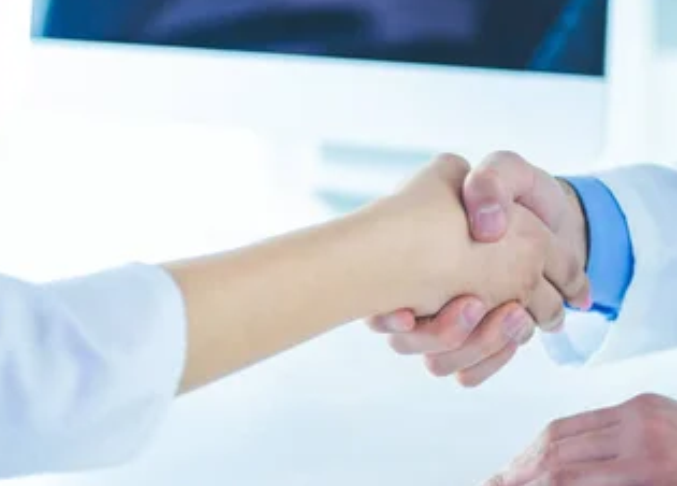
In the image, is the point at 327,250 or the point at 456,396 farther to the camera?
the point at 456,396

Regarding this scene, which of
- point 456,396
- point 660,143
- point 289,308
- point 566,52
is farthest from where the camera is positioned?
point 660,143

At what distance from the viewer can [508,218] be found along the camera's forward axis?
4.18ft

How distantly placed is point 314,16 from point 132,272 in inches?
32.8

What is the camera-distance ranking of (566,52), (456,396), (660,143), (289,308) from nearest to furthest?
(289,308), (456,396), (566,52), (660,143)

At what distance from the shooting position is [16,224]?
1784 mm

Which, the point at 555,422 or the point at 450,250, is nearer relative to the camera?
the point at 555,422

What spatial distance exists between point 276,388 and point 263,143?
0.79 meters

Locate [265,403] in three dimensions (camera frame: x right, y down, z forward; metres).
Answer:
(-0.05, 0.11, 1.21)

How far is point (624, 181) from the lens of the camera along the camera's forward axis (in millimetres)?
1372

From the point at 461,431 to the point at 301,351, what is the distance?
25cm

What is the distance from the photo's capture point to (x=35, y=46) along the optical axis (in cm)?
183

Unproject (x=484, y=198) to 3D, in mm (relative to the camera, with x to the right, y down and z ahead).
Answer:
(102, -31, 1266)

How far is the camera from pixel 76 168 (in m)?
2.09

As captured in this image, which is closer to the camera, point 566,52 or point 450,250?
point 450,250

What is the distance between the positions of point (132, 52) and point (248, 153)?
1.13 feet

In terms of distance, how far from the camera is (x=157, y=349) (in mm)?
859

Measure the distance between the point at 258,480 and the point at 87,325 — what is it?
22 centimetres

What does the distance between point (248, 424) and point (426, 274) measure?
16 cm

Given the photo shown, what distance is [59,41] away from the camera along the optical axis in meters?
1.82

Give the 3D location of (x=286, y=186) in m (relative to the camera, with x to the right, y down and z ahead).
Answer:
(-0.05, -0.06, 1.88)

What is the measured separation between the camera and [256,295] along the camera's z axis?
3.09 feet

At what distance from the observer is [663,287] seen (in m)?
1.33
